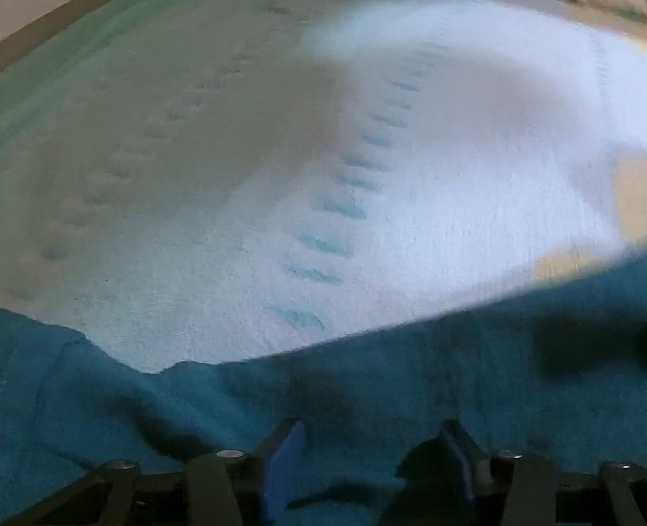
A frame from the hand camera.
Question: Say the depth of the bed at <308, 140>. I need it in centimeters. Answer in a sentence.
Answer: From the viewpoint of this photo, the bed at <308, 140> is 31.4 centimeters away.

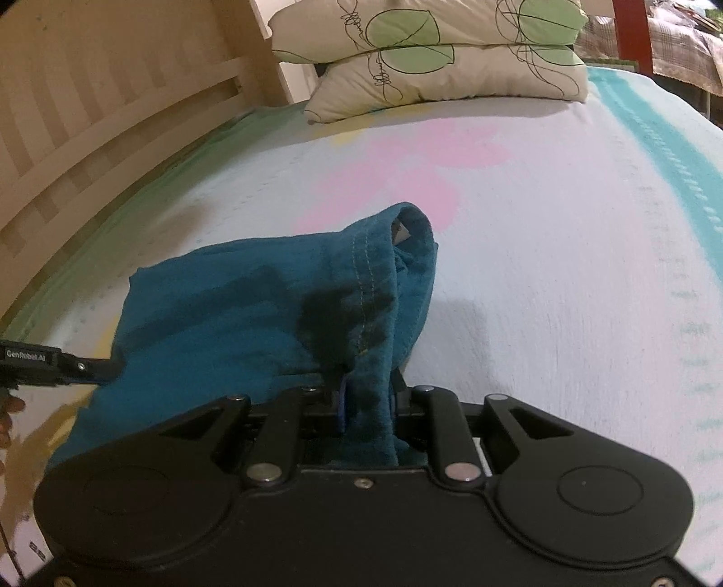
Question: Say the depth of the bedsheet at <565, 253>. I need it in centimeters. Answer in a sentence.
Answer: From the viewpoint of this photo, the bedsheet at <565, 253> is 21.0 centimeters away.

